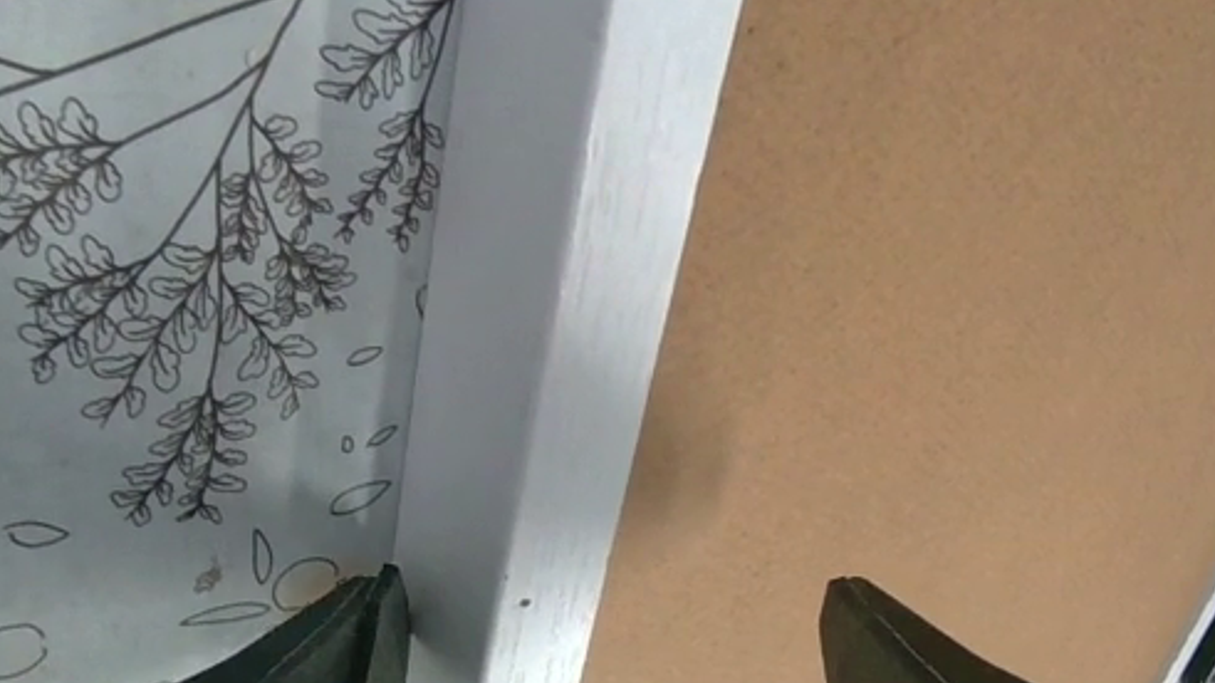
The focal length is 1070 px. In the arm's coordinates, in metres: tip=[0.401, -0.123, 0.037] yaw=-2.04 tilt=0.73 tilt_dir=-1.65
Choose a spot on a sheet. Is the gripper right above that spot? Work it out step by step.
Sheet: pixel (16, 95)
Spot straight below the gripper: (603, 580)
Offset right in the image: about -0.050 m
Offset up in the image: about 0.073 m
Image right, in the arm's axes = (cos(yaw), sin(yaw)) = (cos(-2.04), sin(-2.04)) = (-0.452, -0.892)
Image up, in the arm's axes = (-sin(yaw), cos(yaw)) = (0.892, -0.452)
Move = offset right * image right + offset up * image up = -0.050 * (-0.452, -0.892) + 0.073 * (0.892, -0.452) = (0.088, 0.012) m
Goal = tip + move = (0.401, -0.123) + (0.088, 0.012) = (0.489, -0.111) m
Distance to move = sqrt(0.088^2 + 0.012^2) = 0.089 m
Lined up (within 0.02 m)? 0.089 >= 0.02, so no
